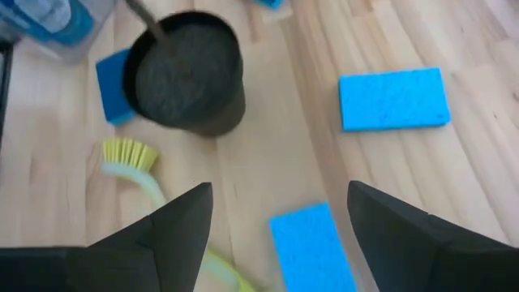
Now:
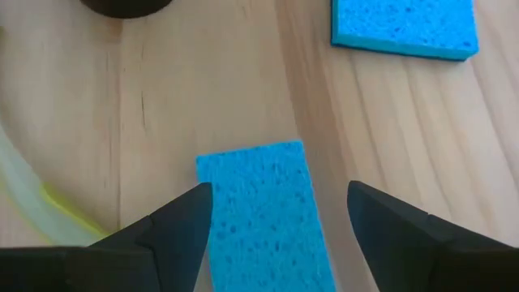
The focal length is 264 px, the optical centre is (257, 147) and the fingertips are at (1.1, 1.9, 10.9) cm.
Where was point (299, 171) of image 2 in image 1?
[328, 220]
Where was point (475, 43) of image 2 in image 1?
[447, 114]
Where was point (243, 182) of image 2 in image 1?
[295, 231]
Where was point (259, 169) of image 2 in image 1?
[304, 222]
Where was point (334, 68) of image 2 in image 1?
[347, 147]
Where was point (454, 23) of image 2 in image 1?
[429, 102]
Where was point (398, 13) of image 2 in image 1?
[386, 103]
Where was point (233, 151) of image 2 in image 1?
[287, 213]
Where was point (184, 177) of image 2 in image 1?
[263, 229]
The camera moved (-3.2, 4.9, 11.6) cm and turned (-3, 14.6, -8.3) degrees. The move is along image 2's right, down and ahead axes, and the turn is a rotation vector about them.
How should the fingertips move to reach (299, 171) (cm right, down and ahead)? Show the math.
Same point in image 1: (328, 220)
Lens distortion: small
With the camera's turn undone = (328, 220) rotated by (3, -14.6, 8.3) degrees = (249, 208)
Parallax in x = 249 - 299 = -50 px
Pixels from centre = 249 - 257 = -8 px
Depth = (focal length × move right - pixels from centre × move ahead) / parallax = (264 × (-3.2) - (-8) × 11.6) / (-50) = (-844.8 - (-92.8)) / (-50) = -752 / (-50) = 15.0 cm
Right of the camera = (x - centre x) × depth / focal length = (299 - 257) × 15.0 / 264 = 2.4 cm
Down from the camera = (y - centre y) × depth / focal length = (171 - 147) × 15.0 / 264 = 1.4 cm
From the fingertips = (right, down, depth) - fingertips = (2.4, 1.4, 15.0) - (1.1, 1.9, 10.9) = (1.3, -0.5, 4.1) cm
If I closed now, would that point be between the fingertips? no
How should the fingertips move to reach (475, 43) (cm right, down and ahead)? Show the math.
Same point in image 1: (447, 114)
Lens distortion: small
With the camera's turn undone = (447, 114) rotated by (3, -14.6, 8.3) degrees = (363, 125)
Parallax in x = 363 - 475 = -112 px
Pixels from centre = 363 - 257 = 106 px
Depth = (focal length × move right - pixels from centre × move ahead) / parallax = (264 × (-3.2) - 106 × 11.6) / (-112) = (-844.8 - 1229.6) / (-112) = -2074.4 / (-112) = 18.5 cm
Right of the camera ≈ 15.5 cm
Down from the camera ≈ -7.5 cm
From the fingertips = (right, down, depth) - fingertips = (15.5, -7.5, 18.5) - (1.1, 1.9, 10.9) = (14.4, -9.4, 7.6) cm
If I closed now, would that point be between the fingertips? no
